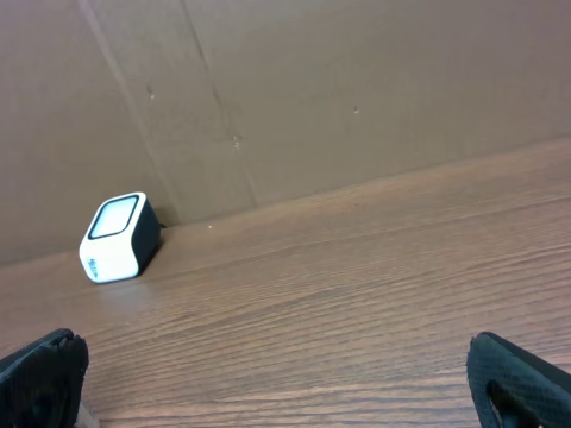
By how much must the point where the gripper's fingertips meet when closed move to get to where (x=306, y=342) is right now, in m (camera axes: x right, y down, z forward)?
(0.019, 0.083, 0.257)

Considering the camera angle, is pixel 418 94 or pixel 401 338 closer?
pixel 401 338

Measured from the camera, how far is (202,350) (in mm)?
383

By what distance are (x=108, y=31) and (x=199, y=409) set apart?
52.2cm

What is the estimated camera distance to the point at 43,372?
80mm

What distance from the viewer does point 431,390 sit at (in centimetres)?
27.4

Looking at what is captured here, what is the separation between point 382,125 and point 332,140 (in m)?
0.08

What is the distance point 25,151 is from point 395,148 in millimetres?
626

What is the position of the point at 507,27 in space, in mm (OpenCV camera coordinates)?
(291, -244, 500)

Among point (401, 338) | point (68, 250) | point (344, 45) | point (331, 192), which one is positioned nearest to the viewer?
point (401, 338)

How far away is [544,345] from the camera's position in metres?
0.28

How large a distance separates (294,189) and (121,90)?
1.023ft

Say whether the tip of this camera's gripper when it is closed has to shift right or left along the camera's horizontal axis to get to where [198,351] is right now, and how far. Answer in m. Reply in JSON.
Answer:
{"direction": "left", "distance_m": 0.087}

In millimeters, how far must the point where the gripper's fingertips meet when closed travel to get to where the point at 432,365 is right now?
241

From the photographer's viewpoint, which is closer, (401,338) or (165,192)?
(401,338)

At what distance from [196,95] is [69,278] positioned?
36.3 cm

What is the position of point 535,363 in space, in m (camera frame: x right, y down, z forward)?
(0.049, 0.029, 0.075)

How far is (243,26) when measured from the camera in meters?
0.53

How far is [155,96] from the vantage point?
1.950 ft

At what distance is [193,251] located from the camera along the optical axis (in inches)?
22.94

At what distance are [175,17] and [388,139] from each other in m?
0.35

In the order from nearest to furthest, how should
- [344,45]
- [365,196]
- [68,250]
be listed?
[344,45] → [365,196] → [68,250]

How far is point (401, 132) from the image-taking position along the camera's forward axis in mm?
580

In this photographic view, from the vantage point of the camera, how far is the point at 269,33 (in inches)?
21.06

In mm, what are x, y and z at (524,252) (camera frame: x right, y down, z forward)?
(230, 37, 371)

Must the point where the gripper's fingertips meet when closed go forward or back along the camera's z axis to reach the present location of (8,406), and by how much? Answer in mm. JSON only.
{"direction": "back", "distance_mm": 25}
